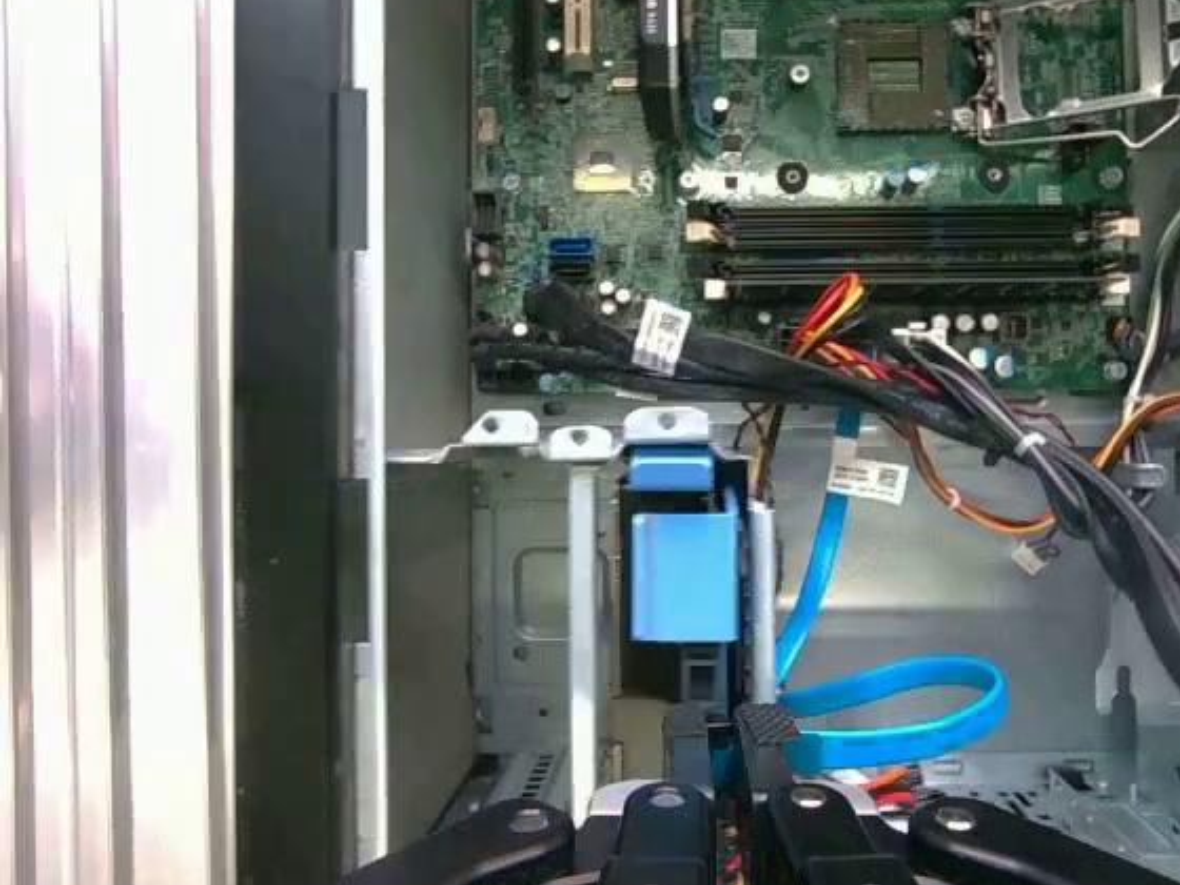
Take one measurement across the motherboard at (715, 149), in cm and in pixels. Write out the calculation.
Actual size ≈ 24.2 cm
Edge pixels: (475, 149), (1126, 149)
Apparent size = 1126 - 475 = 651 px
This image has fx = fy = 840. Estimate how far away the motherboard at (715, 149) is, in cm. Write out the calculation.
Distance = focal length * actual size / apparent size = 840 * 24.2 / 651 = 31.2 cm
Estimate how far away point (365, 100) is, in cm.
16.3
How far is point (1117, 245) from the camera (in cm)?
29.2
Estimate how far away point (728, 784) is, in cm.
14.7
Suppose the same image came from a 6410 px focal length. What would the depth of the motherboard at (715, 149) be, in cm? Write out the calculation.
Distance = focal length * actual size / apparent size = 6410 * 24.2 / 651 = 238.3 cm
